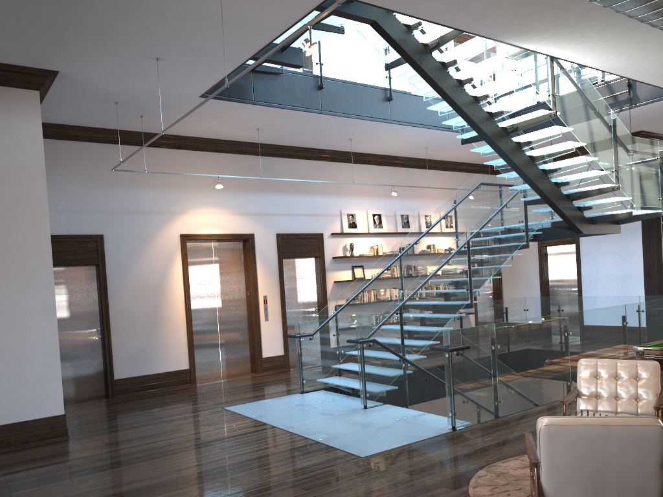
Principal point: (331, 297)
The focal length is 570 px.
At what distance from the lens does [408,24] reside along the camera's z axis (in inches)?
276

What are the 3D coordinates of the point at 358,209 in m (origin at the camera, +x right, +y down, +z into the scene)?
(0.58, -1.92, 12.49)

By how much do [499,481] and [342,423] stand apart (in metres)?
2.55

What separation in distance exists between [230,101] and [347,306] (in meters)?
3.60

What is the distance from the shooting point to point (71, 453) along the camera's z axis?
631cm

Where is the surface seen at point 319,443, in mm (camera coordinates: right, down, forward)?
(-127, 1550, 6090)

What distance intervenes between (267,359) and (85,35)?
6664mm

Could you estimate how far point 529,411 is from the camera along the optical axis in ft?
22.5

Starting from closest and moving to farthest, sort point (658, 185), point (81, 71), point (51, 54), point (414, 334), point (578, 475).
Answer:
point (578, 475) < point (51, 54) < point (81, 71) < point (414, 334) < point (658, 185)

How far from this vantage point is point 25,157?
22.2ft

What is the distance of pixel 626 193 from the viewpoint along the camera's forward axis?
8.53 metres

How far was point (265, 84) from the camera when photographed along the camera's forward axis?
28.3ft

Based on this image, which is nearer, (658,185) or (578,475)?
(578,475)

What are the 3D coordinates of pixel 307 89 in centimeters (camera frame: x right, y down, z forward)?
(-38, -328, 906)

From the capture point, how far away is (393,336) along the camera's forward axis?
26.1ft

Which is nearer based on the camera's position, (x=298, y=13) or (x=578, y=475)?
(x=578, y=475)

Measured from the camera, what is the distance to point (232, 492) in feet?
15.8

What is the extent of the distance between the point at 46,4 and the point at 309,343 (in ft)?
18.0

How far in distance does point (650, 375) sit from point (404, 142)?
775cm

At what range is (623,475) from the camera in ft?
10.7

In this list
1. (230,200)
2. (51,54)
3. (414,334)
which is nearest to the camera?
(51,54)

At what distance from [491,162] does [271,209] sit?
4393 millimetres

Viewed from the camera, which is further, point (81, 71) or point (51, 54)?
point (81, 71)
